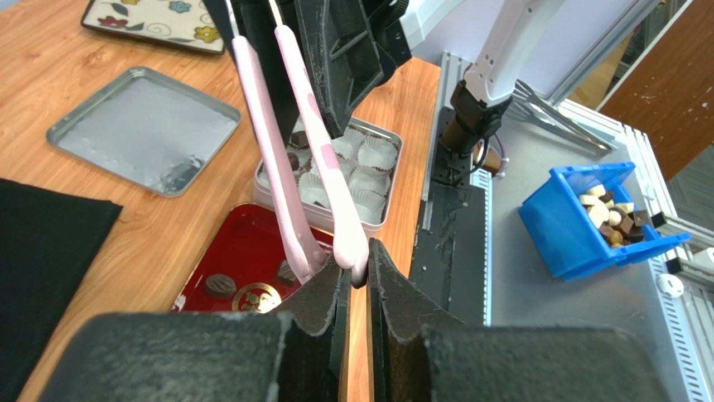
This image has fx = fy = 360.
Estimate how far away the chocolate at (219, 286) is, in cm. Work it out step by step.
Actual size ≈ 3.5 cm
Opposite edges: (204, 286), (236, 286)
Apparent size = 236 − 204 = 32 px
Distance from the camera = focal length × actual size / apparent size = 360 × 3.5 / 32 = 39.4 cm
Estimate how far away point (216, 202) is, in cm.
48.4
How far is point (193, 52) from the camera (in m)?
0.619
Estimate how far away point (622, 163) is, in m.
0.619
